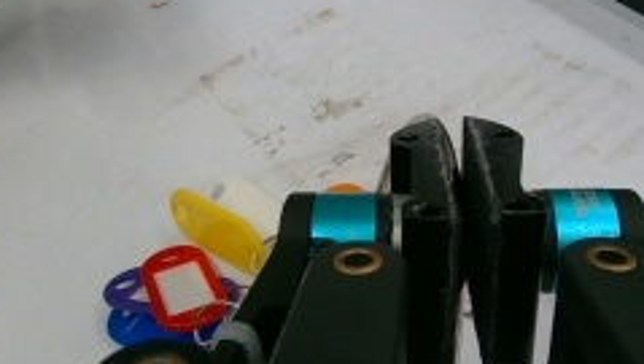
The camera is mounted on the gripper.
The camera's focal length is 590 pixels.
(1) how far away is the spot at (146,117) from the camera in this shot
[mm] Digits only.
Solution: 285
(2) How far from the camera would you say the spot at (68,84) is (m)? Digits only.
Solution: 0.324
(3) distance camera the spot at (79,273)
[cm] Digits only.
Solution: 22.7
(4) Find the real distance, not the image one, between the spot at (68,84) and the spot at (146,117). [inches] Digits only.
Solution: 2.6
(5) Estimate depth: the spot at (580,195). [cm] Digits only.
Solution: 8.7
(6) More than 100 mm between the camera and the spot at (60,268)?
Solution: Yep
